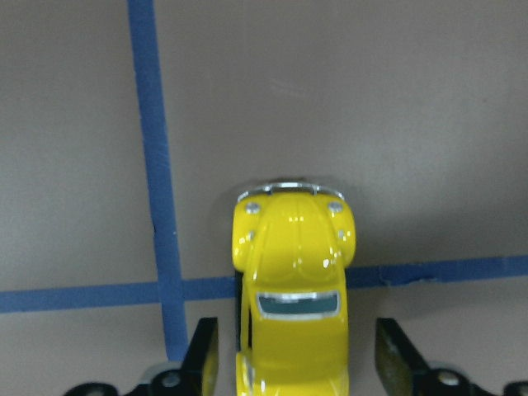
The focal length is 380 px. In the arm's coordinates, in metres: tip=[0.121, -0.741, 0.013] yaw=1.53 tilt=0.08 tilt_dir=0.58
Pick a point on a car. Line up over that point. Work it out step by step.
Car: pixel (294, 228)
Spot straight below the gripper: (295, 336)
Error right in the picture ≈ -0.002 m
Error up in the picture ≈ 0.049 m
Picture right, in the arm's axes = (cos(yaw), sin(yaw)) = (cos(1.53), sin(1.53)) = (0.041, 0.999)
Picture up, in the arm's axes = (-sin(yaw), cos(yaw)) = (-0.999, 0.041)
Move = error right · picture right + error up · picture up = -0.002 · (0.041, 0.999) + 0.049 · (-0.999, 0.041) = (-0.049, 0.000) m
New position = tip + move = (0.121, -0.741) + (-0.049, 0.000) = (0.072, -0.741) m
Distance to move = √((-0.049)² + 0.000²) = 0.049 m
Lined up already (within 0.02 m)? 0.049 ≥ 0.02, so no
